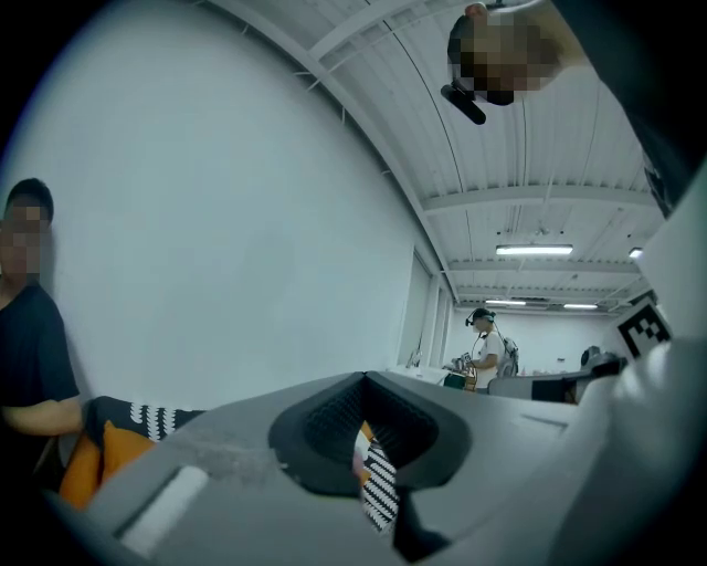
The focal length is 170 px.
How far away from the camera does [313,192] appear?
0.91 m

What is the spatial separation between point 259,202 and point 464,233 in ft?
8.99

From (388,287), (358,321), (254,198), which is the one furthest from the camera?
(388,287)

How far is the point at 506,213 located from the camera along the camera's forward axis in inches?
66.81

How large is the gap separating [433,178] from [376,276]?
133.8 centimetres

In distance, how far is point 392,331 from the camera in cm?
170.7

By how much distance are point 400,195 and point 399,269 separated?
944 millimetres

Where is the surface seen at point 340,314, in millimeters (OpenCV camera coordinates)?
(-151, 171, 1116)

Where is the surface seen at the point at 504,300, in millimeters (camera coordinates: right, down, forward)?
(3944, 300, 3876)

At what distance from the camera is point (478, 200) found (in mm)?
1507

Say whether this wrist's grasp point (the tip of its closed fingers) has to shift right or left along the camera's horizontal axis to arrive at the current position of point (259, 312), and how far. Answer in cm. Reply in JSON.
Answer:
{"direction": "left", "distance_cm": 48.7}

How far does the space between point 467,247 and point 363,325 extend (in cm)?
252.9

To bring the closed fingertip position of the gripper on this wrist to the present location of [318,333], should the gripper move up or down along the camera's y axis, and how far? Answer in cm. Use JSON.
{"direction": "down", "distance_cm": 21.1}

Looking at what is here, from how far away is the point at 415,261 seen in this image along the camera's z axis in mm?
2771

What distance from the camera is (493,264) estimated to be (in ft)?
9.22

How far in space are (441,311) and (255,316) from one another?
4.18 metres

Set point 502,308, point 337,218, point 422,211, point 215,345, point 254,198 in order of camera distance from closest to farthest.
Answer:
point 215,345
point 254,198
point 337,218
point 422,211
point 502,308

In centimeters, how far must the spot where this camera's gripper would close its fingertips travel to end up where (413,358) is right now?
214.0

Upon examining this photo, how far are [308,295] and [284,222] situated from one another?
0.41 m

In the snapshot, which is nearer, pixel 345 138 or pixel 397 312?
pixel 345 138

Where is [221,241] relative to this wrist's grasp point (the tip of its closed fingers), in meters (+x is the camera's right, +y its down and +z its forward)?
(-0.591, -0.251, 0.446)

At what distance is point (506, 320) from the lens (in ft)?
13.49

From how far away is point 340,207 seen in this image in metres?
1.10

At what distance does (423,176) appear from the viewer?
63.58 inches

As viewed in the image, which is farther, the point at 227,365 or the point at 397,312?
the point at 397,312

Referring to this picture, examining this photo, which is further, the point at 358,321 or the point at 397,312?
the point at 397,312

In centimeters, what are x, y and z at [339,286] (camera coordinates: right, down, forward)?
(-15.6, -1.6, 110.4)
